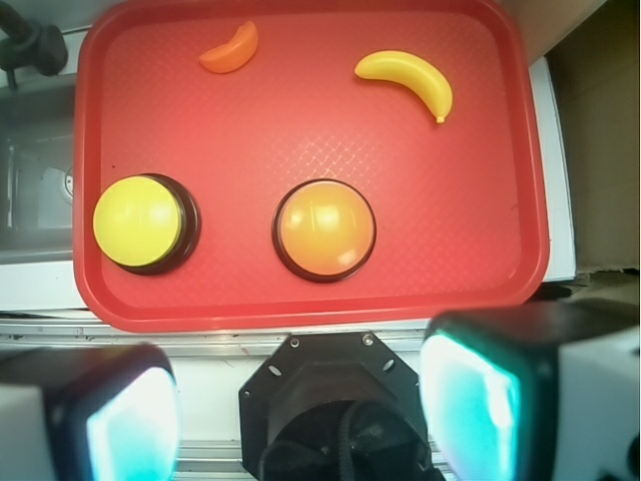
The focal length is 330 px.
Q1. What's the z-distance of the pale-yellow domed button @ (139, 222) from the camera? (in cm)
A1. about 26.9 cm

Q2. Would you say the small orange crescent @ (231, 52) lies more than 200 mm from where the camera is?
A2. yes

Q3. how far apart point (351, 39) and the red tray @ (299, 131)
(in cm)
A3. about 10.9 cm

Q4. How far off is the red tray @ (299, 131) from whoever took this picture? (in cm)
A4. about 31.6 cm

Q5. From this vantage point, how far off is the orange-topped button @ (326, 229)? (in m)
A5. about 0.279 m

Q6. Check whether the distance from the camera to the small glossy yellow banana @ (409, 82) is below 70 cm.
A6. yes

